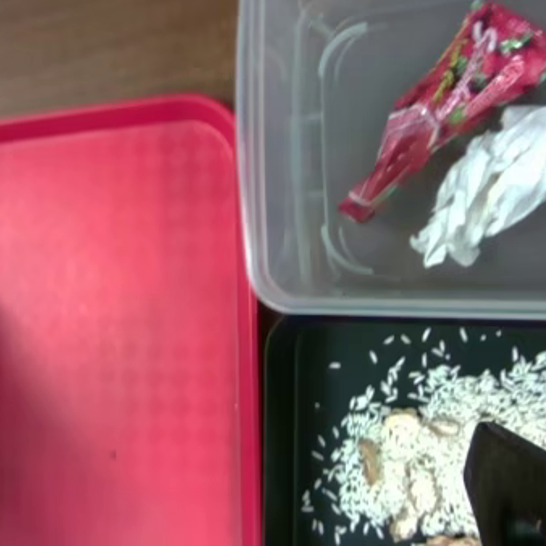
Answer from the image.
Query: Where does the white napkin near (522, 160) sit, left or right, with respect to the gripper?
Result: Right
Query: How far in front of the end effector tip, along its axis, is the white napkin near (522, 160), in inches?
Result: Around 6.8 in
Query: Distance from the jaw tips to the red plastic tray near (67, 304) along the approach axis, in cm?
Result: Around 23.9 cm
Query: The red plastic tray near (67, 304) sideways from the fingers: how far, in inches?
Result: Left 4.0 in
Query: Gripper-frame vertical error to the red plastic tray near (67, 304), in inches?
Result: Down 4.3 in
